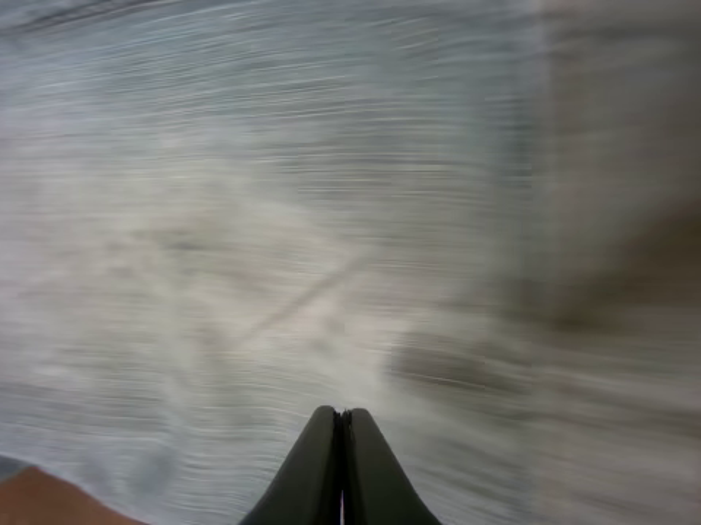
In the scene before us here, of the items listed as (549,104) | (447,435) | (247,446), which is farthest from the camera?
(247,446)

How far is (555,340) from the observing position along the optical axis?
0.118 m

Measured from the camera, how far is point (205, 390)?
0.172 metres

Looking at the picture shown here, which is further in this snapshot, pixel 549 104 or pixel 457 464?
pixel 457 464

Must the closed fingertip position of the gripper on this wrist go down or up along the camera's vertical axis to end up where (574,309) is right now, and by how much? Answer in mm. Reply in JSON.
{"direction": "up", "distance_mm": 23}

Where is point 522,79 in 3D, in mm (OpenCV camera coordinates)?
(38, -41, 105)

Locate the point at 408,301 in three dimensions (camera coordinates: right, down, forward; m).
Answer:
(0.016, 0.011, 0.135)

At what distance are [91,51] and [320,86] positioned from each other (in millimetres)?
95

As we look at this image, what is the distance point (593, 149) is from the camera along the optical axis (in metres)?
0.102

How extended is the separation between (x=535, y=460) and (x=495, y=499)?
0.020 metres

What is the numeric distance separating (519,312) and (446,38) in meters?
0.069

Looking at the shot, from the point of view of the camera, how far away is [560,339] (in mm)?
118

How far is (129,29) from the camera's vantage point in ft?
0.508

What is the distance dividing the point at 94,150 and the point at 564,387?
176 millimetres

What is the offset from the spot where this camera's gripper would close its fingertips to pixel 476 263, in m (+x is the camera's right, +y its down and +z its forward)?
(0.035, -0.034, 0.027)

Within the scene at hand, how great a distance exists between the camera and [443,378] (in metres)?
0.137

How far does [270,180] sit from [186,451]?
111 mm

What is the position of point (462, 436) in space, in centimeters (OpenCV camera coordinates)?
(3.3, 5.1, 13.9)

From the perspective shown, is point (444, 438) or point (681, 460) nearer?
point (681, 460)

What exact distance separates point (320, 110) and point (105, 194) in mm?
98

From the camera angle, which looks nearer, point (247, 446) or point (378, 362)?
point (378, 362)

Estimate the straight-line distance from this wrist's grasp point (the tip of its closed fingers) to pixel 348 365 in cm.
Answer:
5.7

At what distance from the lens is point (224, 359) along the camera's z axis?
6.60 inches

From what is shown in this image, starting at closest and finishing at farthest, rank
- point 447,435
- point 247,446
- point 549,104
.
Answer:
point 549,104
point 447,435
point 247,446

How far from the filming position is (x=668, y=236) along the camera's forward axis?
10.1cm

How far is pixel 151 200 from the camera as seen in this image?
170mm

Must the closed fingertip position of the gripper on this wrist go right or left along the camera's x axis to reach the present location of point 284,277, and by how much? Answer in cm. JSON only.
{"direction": "left", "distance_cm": 1.9}
